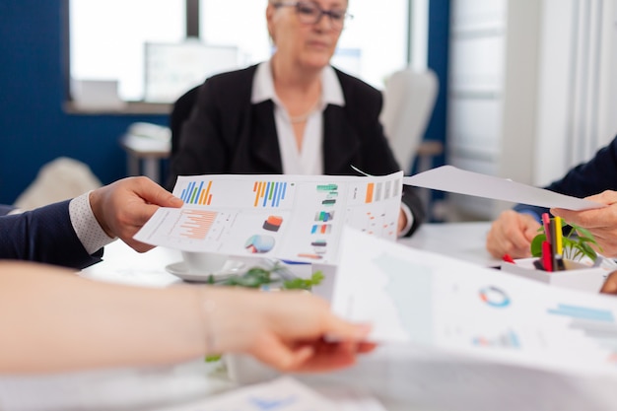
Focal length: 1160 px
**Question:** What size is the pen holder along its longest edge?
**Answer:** 0.4 feet

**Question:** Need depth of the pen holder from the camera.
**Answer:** 4.6 feet

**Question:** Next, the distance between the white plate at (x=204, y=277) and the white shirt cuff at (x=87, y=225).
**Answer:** 0.6 feet

